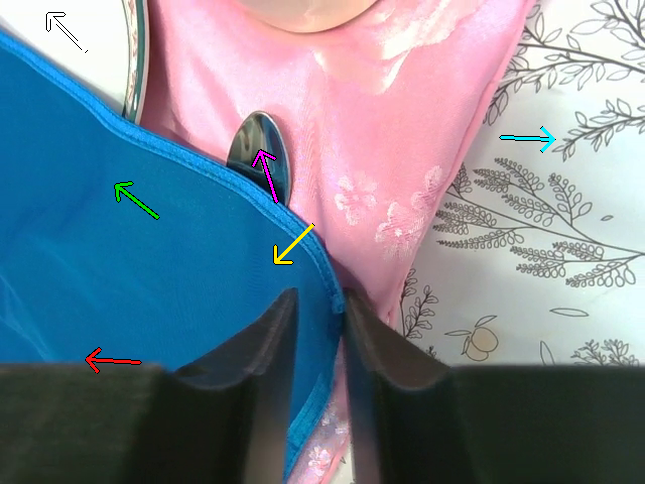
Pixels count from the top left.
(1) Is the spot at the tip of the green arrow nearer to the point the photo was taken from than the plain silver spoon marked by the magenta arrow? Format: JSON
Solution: {"answer": false}
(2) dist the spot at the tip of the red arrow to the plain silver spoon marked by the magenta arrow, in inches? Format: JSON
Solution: {"answer_in": 6.3}
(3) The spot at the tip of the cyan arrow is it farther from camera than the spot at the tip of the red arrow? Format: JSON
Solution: {"answer": false}
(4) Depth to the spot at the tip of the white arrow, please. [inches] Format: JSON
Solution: {"answer_in": 8.5}
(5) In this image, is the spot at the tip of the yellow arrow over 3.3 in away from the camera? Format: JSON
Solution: {"answer": true}
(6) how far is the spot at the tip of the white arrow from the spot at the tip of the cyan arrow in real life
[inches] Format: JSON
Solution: {"answer_in": 10.2}
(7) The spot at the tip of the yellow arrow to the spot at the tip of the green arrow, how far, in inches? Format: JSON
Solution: {"answer_in": 3.6}
